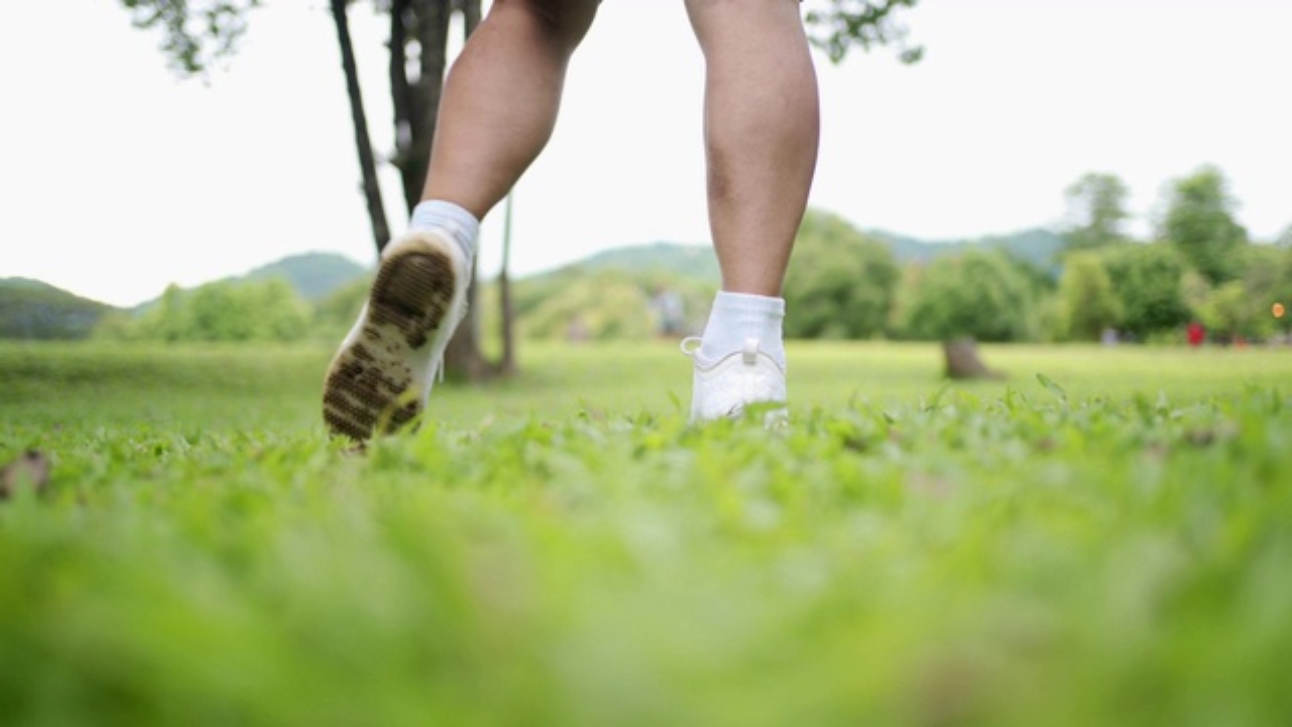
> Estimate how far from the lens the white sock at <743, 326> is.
144 cm
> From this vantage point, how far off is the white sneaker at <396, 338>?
144 cm
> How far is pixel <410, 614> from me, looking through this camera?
138 cm
